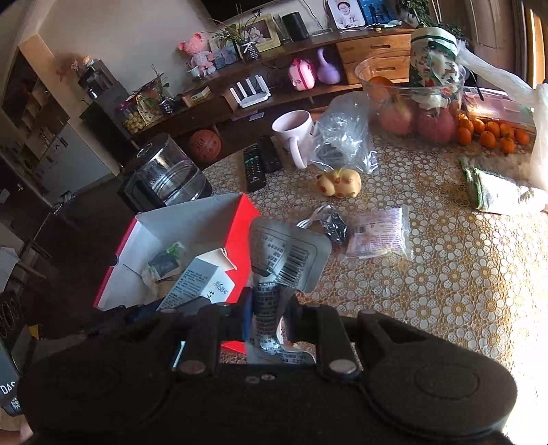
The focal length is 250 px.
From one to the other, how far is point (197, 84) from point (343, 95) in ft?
5.26

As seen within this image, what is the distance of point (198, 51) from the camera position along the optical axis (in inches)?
62.00

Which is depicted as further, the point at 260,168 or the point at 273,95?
the point at 273,95

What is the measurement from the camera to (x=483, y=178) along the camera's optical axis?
0.30m

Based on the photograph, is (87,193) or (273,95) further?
(87,193)

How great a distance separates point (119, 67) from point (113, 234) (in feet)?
5.37

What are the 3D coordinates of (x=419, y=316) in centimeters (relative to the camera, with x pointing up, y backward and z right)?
(-10.3, -26.6, 18.7)

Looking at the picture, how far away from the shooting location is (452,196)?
0.33 meters

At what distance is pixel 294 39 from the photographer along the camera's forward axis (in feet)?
4.48

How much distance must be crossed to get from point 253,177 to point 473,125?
499 mm

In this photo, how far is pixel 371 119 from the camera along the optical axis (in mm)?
477

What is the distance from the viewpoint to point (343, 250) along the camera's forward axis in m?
0.36

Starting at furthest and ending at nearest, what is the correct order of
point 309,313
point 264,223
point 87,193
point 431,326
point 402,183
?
1. point 87,193
2. point 402,183
3. point 431,326
4. point 264,223
5. point 309,313

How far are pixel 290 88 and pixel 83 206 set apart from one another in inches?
121.60

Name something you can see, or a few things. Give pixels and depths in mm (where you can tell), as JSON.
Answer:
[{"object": "pink packet", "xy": [380, 234], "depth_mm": 315}, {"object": "green cloth", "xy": [496, 191]}, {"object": "silver foil pouch", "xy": [287, 253], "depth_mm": 135}, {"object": "yellow pig toy", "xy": [340, 183], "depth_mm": 397}]

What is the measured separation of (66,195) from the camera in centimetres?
347.0

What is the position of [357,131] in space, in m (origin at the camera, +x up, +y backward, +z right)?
(0.185, -0.417, 0.159)

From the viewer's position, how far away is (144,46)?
5.192 ft
